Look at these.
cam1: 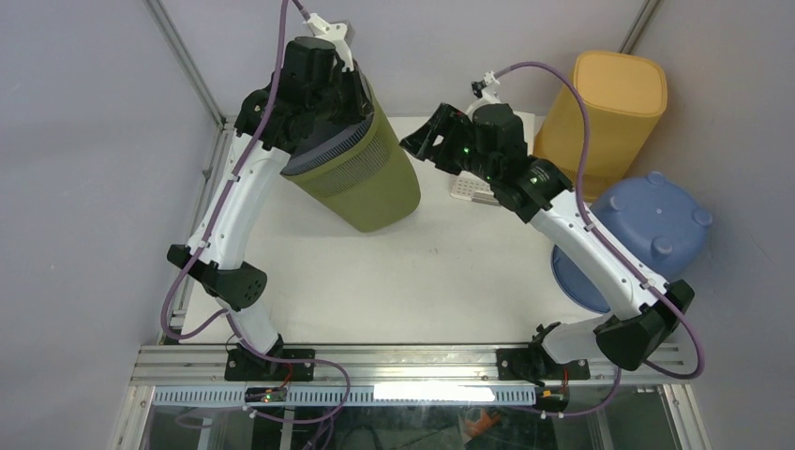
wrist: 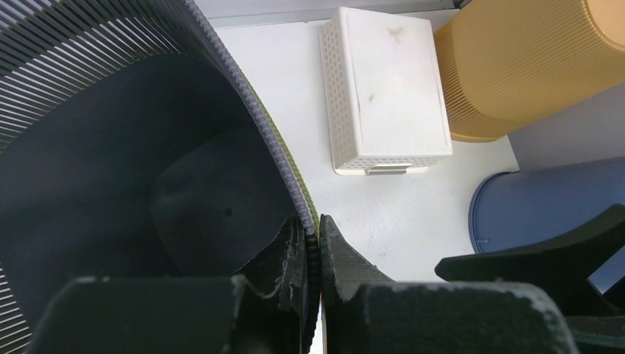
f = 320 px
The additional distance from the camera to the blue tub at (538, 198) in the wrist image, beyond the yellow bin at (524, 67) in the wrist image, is 7.4 centimetres.
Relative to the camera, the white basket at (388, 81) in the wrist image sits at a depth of 54.8 centimetres.
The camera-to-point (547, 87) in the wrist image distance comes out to 49.2 centimetres.
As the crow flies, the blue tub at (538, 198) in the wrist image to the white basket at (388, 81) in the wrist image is 32.7 centimetres.
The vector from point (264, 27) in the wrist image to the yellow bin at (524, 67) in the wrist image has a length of 43.7 centimetres.
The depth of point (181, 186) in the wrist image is 24.2 centimetres.
